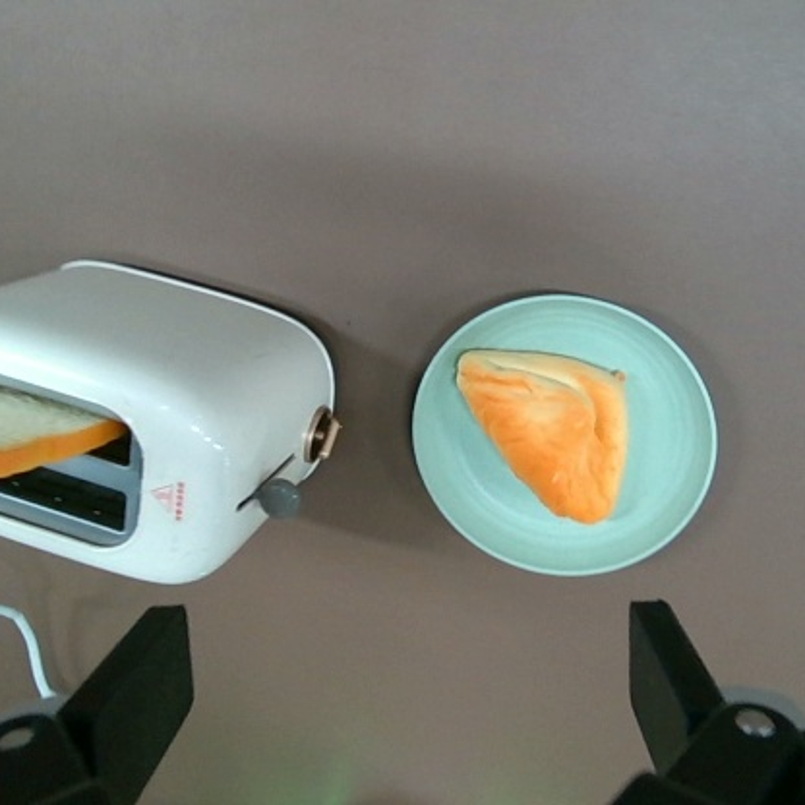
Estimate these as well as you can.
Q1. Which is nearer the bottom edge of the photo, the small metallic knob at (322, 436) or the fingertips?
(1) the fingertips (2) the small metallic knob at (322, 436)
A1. 1

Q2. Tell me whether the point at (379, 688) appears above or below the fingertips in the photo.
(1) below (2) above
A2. 1

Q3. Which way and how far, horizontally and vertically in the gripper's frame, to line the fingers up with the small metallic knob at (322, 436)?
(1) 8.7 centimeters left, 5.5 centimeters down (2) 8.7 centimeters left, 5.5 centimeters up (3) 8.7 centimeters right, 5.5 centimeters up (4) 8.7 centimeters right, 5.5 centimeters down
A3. 1

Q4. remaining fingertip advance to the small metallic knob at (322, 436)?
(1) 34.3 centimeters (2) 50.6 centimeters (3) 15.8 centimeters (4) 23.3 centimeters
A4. 1

